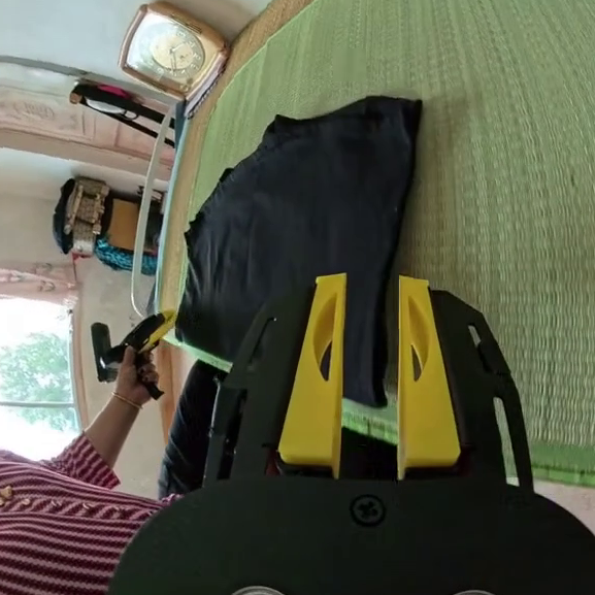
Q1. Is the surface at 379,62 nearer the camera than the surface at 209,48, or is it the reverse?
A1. the surface at 379,62

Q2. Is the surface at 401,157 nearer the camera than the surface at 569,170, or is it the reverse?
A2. the surface at 569,170

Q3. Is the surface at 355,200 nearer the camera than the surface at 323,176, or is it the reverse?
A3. the surface at 355,200

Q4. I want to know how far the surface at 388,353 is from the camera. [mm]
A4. roughly 245 mm

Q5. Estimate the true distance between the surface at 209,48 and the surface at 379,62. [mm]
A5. roughly 884 mm

